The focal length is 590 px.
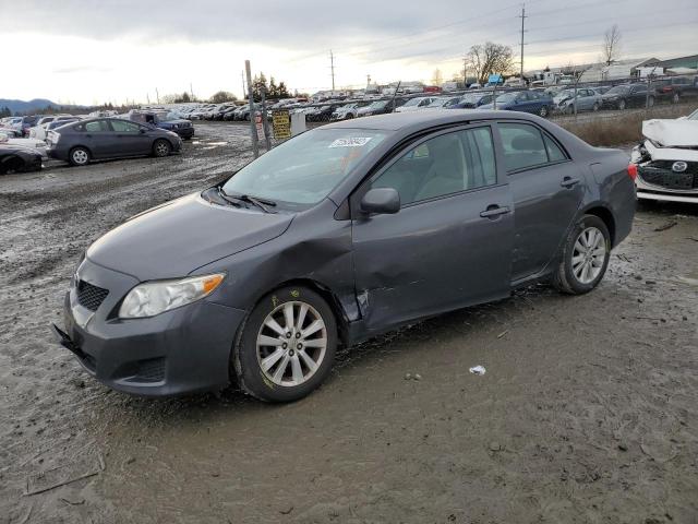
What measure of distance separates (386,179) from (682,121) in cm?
703

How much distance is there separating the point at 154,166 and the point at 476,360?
1628 centimetres

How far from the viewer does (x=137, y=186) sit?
548 inches

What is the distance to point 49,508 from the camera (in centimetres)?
276

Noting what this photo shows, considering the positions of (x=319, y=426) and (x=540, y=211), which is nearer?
(x=319, y=426)

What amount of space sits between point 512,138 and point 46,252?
20.6 ft

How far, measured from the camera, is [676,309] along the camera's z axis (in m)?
4.82

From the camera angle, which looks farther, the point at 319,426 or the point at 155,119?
the point at 155,119

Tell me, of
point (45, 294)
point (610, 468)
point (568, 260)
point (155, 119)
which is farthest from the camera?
point (155, 119)

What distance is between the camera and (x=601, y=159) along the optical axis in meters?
5.19

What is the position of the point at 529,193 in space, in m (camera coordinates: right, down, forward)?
(1.38, -0.52, 4.53)

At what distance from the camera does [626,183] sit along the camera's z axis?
17.5 ft

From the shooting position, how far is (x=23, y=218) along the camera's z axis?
10703 mm

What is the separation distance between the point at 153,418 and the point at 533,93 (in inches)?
1057

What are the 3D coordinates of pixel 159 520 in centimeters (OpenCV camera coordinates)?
(-85, 116, 265)

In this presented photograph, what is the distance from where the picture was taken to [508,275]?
14.6 feet

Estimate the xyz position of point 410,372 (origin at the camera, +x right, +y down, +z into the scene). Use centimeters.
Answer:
(41, 73, 393)

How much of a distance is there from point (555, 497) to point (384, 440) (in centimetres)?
90

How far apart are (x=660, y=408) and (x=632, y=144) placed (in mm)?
14521

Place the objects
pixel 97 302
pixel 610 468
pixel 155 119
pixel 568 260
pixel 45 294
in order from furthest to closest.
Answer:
pixel 155 119, pixel 45 294, pixel 568 260, pixel 97 302, pixel 610 468

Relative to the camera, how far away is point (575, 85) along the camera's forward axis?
16688 mm

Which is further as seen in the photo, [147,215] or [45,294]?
[45,294]

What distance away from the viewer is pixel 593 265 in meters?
5.23
